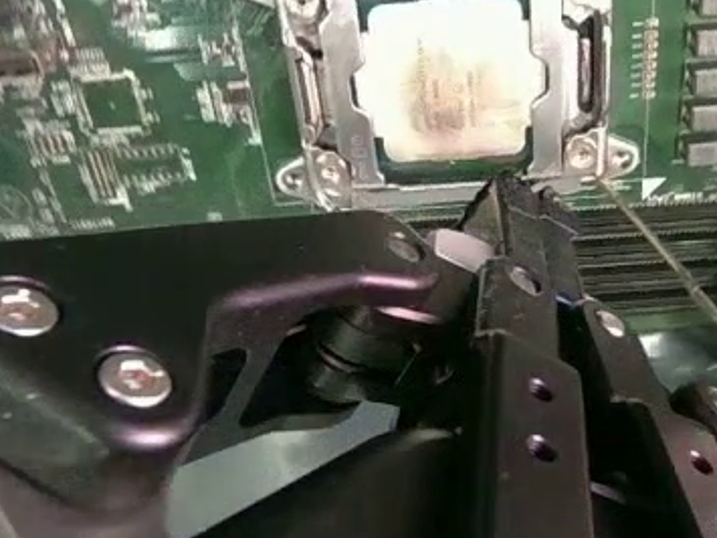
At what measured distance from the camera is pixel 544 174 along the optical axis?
21.8 centimetres

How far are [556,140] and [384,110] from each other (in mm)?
47

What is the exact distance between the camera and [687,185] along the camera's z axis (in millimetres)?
222

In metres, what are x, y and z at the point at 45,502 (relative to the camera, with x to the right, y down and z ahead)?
(-0.026, 0.020, 0.070)

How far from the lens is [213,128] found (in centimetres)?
22.8

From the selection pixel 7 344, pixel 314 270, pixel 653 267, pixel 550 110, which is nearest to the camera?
pixel 7 344

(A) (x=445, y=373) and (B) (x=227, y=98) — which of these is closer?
(A) (x=445, y=373)

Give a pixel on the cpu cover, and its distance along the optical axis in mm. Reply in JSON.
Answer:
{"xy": [320, 61], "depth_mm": 208}

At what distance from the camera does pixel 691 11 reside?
7.66 inches

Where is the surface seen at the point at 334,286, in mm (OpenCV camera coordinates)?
(-3, 2, 99)

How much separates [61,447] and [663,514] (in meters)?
0.060

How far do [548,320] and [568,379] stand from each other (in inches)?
0.70

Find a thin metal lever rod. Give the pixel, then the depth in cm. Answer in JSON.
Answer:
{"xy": [677, 263], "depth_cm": 23.2}

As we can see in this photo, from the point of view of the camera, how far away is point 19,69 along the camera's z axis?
223mm

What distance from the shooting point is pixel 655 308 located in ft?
0.797

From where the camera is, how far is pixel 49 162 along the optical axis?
239mm

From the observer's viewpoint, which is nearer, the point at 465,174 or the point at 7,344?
the point at 7,344

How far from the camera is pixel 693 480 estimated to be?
85 millimetres
